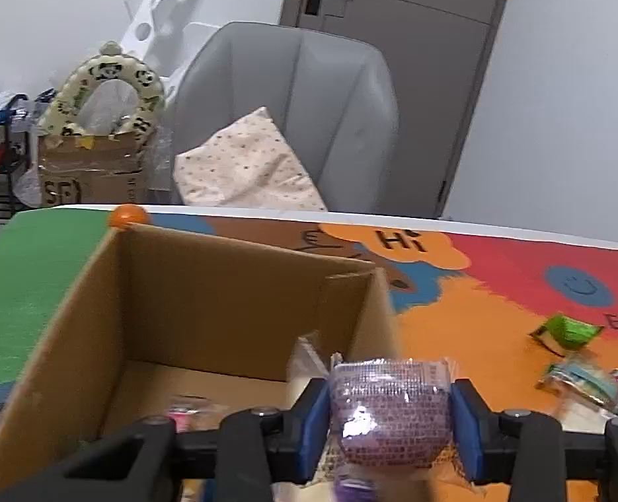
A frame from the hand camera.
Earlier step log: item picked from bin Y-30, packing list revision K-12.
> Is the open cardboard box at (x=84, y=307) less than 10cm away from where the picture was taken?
No
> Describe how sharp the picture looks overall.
The picture is somewhat soft and grainy, with some blur near the bottom.
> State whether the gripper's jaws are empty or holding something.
The gripper's jaws are holding something.
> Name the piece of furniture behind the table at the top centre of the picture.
A grey chair
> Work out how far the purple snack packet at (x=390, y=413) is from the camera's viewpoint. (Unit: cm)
Its depth is about 13.3cm.
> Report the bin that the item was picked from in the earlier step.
The item was picked from bin Y-30.
